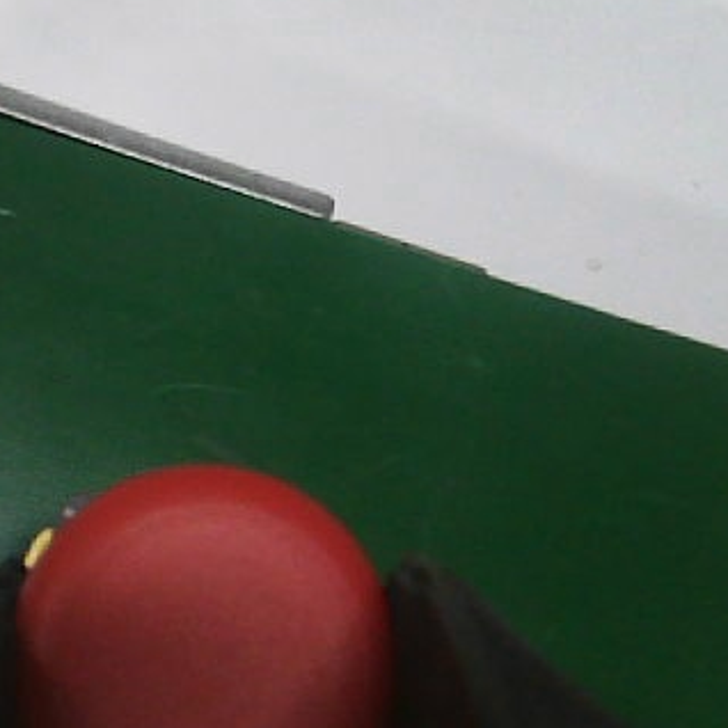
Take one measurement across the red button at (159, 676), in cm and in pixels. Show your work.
True size ≈ 3.8 cm
Edges: (21, 676), (390, 676)
Size in the image = 390 - 21 = 369 px
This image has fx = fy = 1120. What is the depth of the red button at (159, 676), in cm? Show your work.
Depth = focal length * true size / size in the image = 1120 * 3.8 / 369 = 11.5 cm
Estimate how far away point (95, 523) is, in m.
0.118
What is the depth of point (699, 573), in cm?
20.7
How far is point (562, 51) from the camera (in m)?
0.317
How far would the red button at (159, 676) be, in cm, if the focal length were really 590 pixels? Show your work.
Depth = focal length * true size / size in the image = 590 * 3.8 / 369 = 6.1 cm
